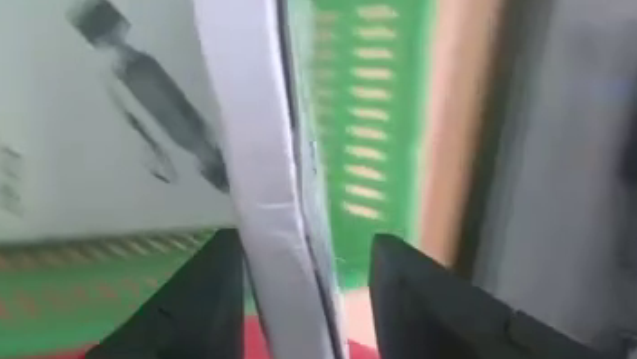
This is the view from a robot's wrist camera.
the flat white packet @ x=268, y=162 z-depth: 0.08 m
depth reading for the spot at pixel x=476, y=133: 0.32 m
direct distance the spot at pixel x=617, y=151–the flat white packet @ x=268, y=162: 2.62 m
